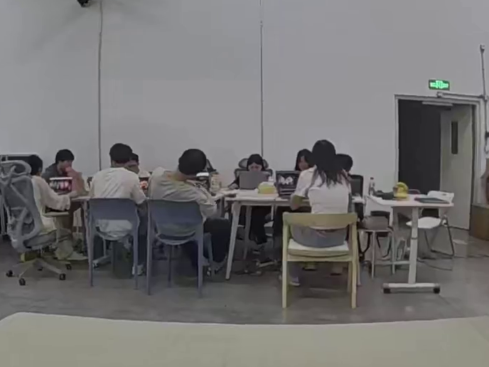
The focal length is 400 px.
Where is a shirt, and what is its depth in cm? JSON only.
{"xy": [168, 184], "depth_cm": 304.7}
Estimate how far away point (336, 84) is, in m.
5.84
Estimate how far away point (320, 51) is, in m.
5.77
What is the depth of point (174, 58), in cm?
583.3
